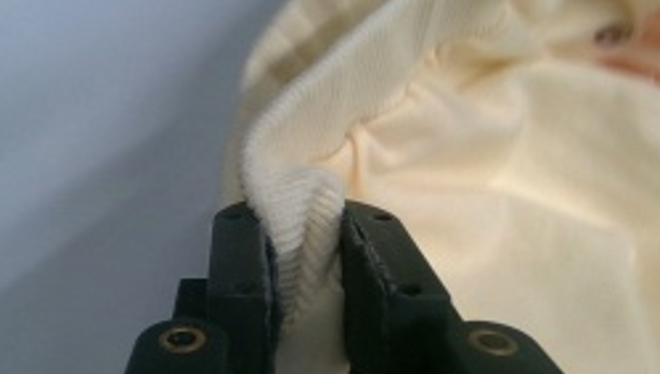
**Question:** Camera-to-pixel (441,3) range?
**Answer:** 0.156 metres

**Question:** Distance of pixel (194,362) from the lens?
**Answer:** 0.065 metres

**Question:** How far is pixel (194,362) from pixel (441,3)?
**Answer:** 0.122 metres

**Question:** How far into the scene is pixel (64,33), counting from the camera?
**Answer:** 0.171 metres

